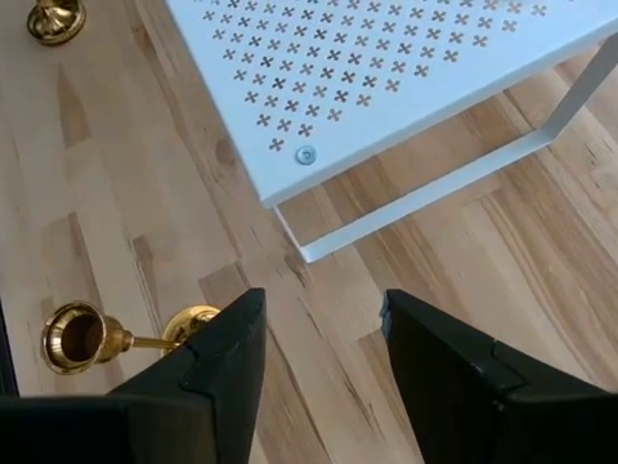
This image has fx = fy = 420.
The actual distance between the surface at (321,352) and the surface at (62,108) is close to 37.1cm.
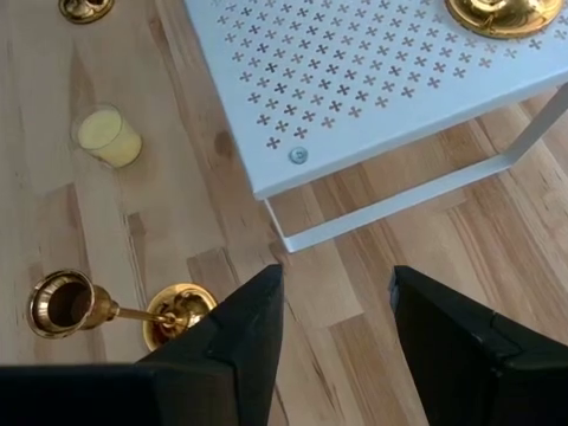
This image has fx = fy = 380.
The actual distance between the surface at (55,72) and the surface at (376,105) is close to 41.4cm.
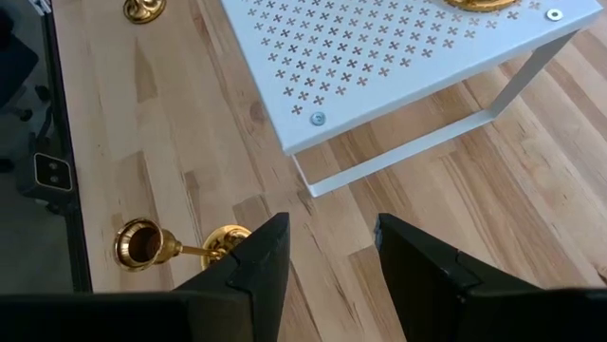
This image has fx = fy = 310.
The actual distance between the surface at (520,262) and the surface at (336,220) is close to 18.4cm.
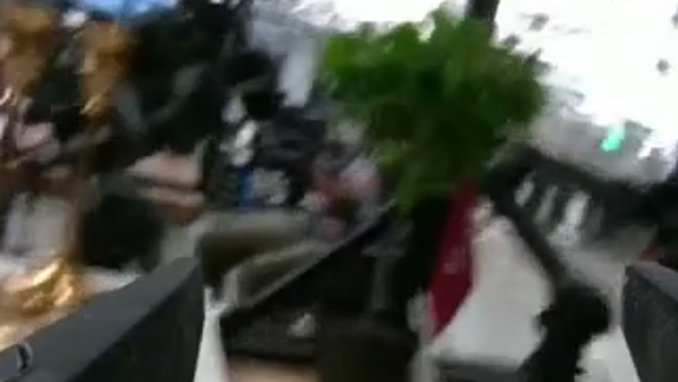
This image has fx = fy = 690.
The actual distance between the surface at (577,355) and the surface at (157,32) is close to 64.6cm.
